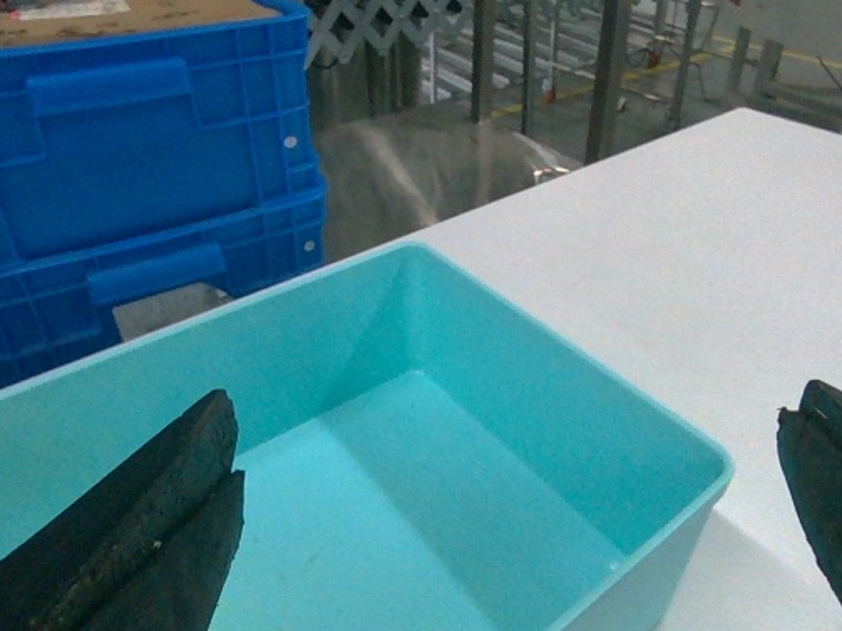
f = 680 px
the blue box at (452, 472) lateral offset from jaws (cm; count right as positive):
-1.2
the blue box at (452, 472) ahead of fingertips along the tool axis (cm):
19.8
